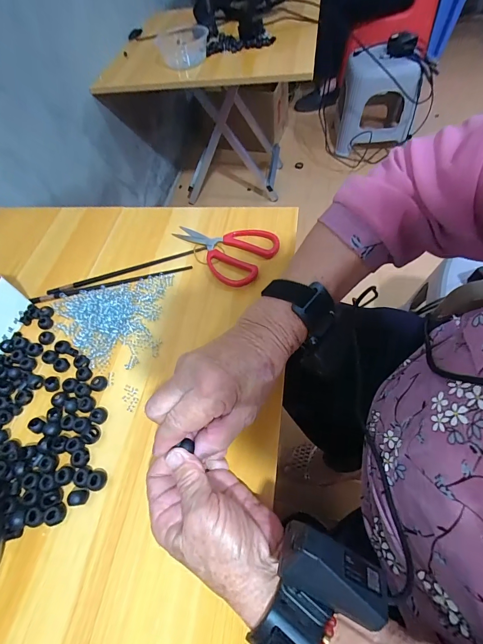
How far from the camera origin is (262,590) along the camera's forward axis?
207 mm

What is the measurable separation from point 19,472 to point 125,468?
10.4cm

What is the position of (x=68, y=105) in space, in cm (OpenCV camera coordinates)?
(-45.8, -57.3, 83.7)

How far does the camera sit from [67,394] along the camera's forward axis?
0.36 m

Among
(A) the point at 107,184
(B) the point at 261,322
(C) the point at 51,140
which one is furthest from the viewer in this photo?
(A) the point at 107,184

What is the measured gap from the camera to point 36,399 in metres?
0.37

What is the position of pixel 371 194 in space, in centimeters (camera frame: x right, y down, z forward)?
(11.6, -11.4, 28.3)

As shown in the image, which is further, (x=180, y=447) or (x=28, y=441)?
(x=28, y=441)

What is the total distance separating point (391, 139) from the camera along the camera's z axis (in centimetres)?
134.4

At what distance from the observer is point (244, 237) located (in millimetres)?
472

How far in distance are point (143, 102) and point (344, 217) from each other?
4.135ft

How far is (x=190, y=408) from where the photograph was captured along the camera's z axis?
0.23m

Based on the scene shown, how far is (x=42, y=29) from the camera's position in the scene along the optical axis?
73.7 cm

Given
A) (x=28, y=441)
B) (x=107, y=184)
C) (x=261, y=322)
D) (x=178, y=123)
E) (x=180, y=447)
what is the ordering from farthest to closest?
(x=178, y=123) → (x=107, y=184) → (x=28, y=441) → (x=261, y=322) → (x=180, y=447)

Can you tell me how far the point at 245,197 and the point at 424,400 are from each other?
3.902 feet

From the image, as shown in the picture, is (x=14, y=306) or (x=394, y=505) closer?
(x=394, y=505)

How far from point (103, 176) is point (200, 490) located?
40.69 inches

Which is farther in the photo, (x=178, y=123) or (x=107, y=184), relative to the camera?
(x=178, y=123)

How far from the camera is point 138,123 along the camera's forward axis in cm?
127.1

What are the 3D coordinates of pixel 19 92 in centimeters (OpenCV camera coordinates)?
(-49.4, -51.1, 70.3)

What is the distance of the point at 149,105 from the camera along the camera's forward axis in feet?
4.04

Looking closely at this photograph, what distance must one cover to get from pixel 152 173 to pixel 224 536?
1.35 metres

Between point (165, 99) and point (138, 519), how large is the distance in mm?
1465
